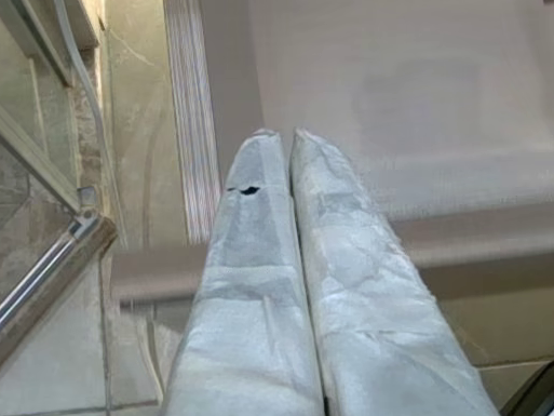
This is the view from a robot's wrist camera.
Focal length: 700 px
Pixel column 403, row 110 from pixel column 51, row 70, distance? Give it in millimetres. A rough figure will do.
192 millimetres
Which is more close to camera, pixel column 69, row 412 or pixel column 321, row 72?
pixel column 321, row 72
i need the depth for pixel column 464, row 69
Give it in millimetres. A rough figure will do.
274 millimetres
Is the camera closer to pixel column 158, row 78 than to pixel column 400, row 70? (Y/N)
N
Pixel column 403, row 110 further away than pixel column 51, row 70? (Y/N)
N
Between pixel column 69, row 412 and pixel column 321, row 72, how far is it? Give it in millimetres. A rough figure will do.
219 millimetres
